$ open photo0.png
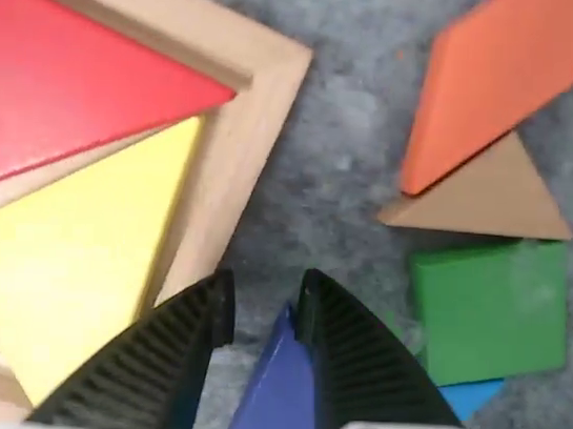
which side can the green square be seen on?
Right
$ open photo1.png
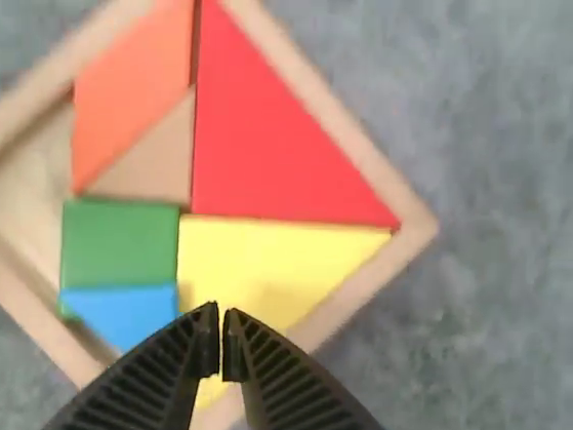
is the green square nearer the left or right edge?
Left
